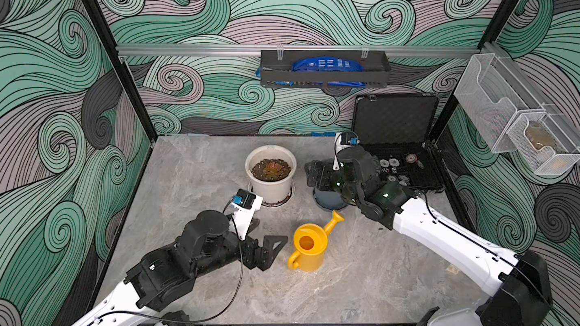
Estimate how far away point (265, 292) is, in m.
0.837
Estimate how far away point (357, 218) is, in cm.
99.3
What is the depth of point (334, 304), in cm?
82.1
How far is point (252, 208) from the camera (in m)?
0.582
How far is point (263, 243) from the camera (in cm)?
58.3
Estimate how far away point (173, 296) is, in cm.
46.5
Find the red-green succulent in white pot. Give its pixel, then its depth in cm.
(268, 169), 97.9 cm
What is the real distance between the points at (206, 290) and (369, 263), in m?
0.482
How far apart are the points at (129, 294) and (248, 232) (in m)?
0.234
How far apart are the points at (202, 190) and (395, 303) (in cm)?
71.1
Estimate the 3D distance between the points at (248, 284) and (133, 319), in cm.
44.6
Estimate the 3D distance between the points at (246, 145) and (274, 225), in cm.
38.1
